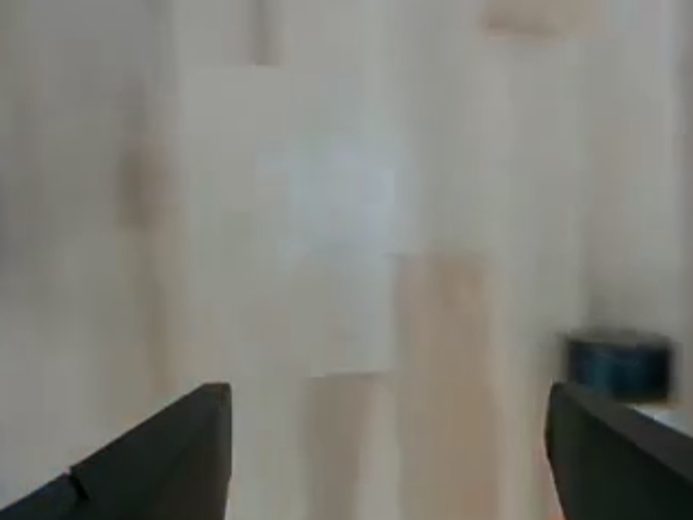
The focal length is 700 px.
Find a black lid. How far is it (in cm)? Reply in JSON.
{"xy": [620, 360], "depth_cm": 27.4}
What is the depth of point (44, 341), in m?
0.284
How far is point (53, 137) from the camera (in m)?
0.279
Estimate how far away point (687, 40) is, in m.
0.307
